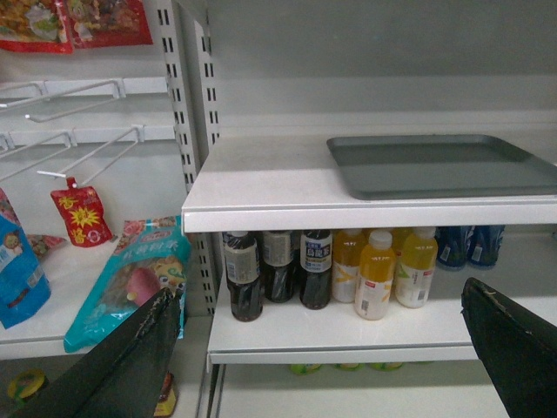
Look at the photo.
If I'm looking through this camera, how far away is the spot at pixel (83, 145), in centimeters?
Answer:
Around 78.7 cm.
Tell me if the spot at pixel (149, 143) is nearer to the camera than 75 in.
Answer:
yes
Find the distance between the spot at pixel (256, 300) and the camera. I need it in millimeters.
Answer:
I'd say 692 mm.
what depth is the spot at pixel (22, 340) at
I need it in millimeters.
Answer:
Somewhere near 611 mm.
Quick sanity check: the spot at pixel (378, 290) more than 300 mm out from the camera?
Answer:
yes
